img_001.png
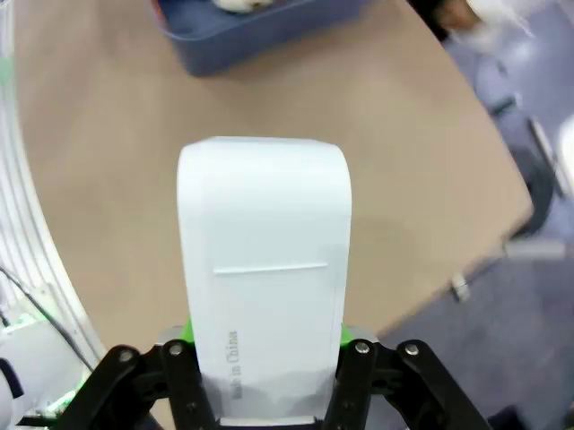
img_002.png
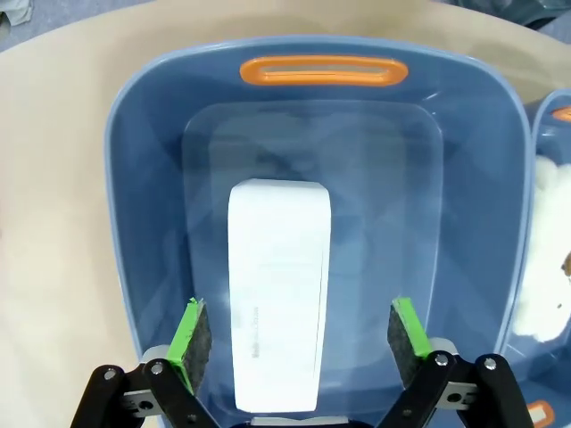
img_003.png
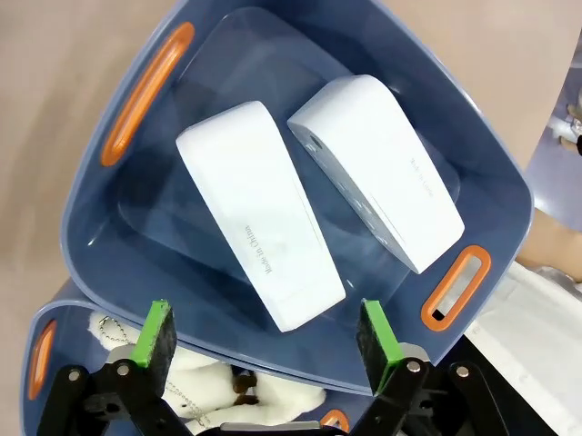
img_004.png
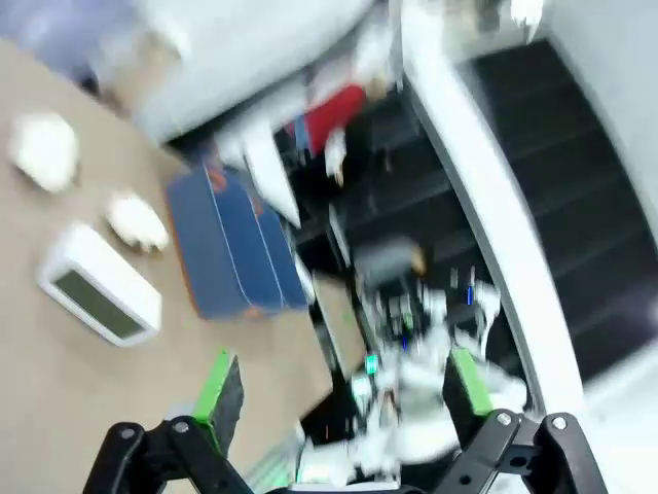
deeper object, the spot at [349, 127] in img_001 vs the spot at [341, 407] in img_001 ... the spot at [349, 127] in img_001
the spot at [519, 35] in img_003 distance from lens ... 0.209 metres
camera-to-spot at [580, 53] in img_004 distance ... 3.611 metres
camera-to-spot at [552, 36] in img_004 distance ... 4.032 metres
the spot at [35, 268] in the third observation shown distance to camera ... 0.266 metres
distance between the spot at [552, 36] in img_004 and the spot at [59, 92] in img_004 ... 5.976 metres
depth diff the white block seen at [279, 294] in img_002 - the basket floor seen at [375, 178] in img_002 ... -0.070 metres
